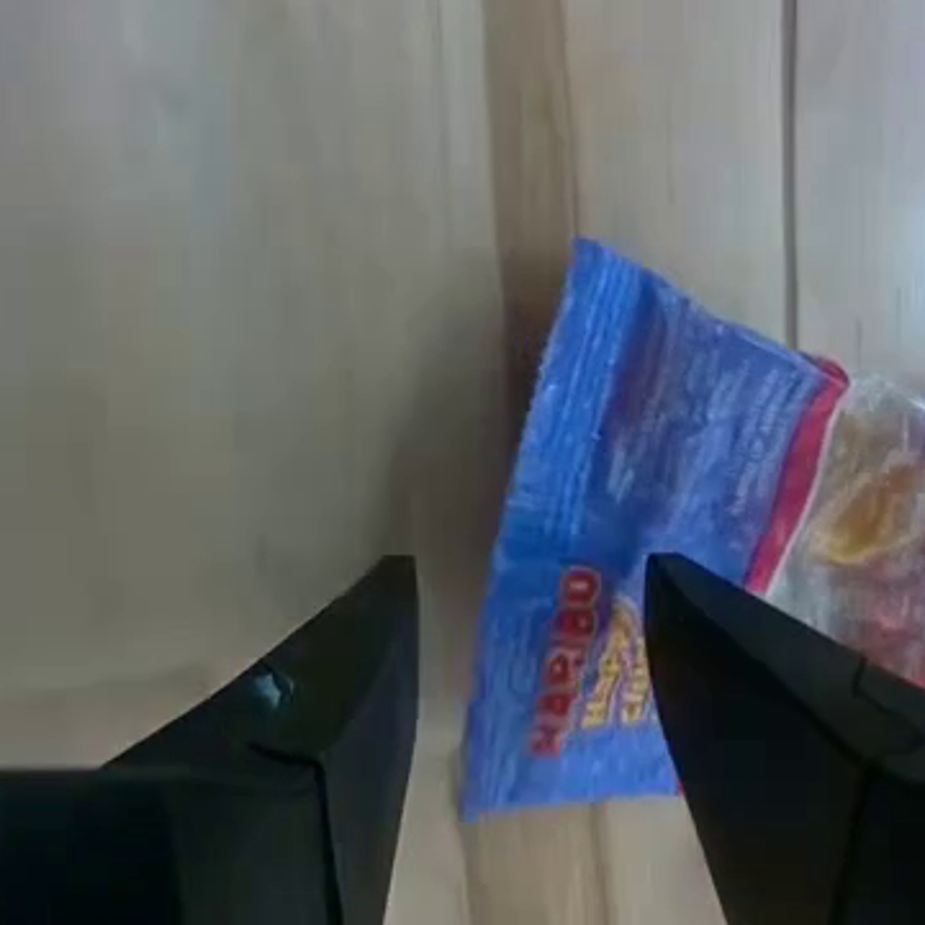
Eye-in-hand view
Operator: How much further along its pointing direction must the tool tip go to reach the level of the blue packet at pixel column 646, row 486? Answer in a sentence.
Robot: Projected onto the approach axis, the distance from the fingertips to the blue packet at pixel column 646, row 486 comes to 0.8 centimetres.
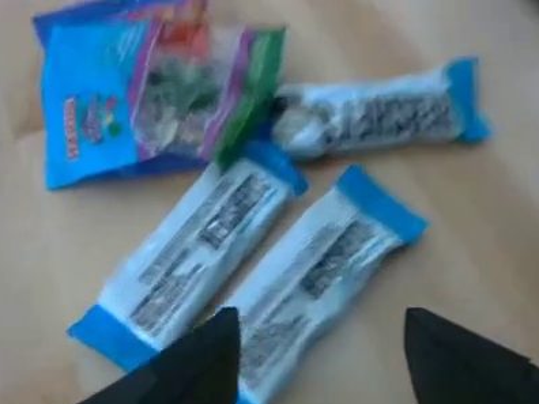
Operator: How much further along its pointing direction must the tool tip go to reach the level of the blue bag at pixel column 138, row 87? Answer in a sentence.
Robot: Projected onto the approach axis, the distance from the fingertips to the blue bag at pixel column 138, row 87 comes to 6.7 centimetres.
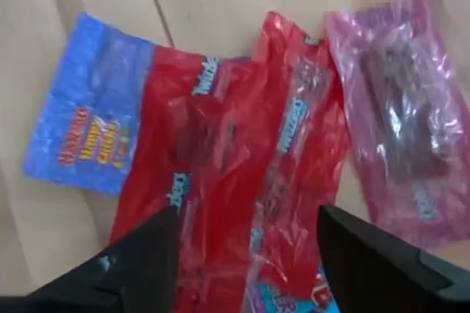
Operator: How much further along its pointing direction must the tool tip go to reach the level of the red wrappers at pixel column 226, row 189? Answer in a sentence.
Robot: Projected onto the approach axis, the distance from the fingertips to the red wrappers at pixel column 226, row 189 comes to 2.6 centimetres.
